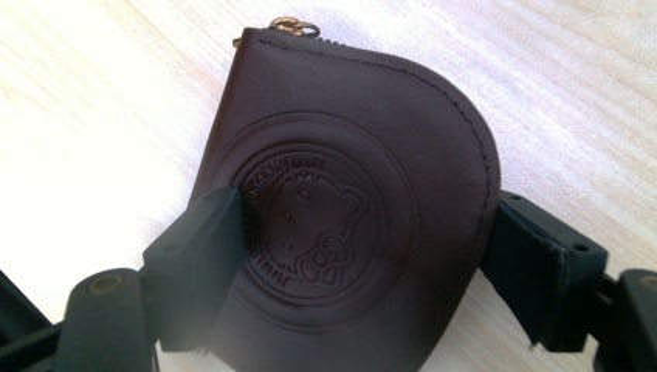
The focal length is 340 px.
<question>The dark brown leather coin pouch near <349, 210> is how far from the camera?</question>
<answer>About 9.1 cm from the camera.</answer>
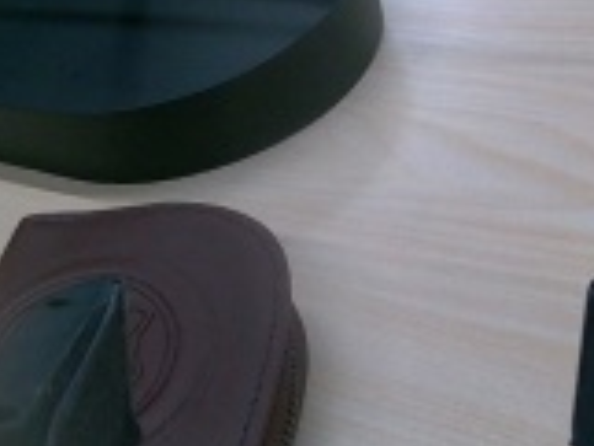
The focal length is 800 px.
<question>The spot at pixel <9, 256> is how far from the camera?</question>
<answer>About 20.8 cm from the camera.</answer>
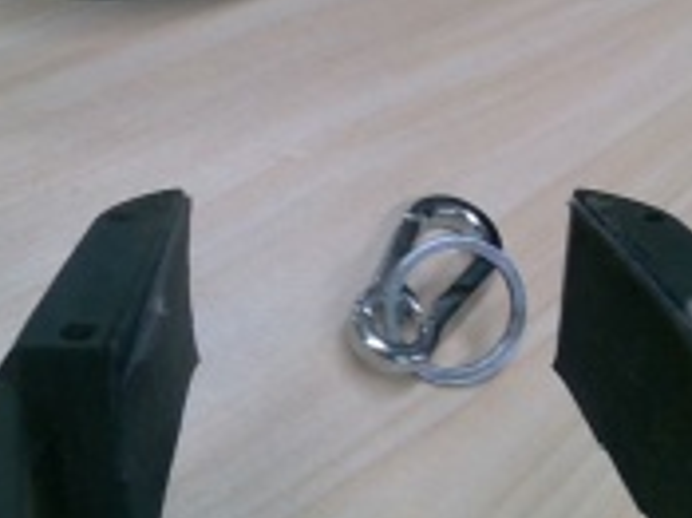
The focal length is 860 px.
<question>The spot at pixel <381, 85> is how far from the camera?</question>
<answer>About 21.4 cm from the camera.</answer>
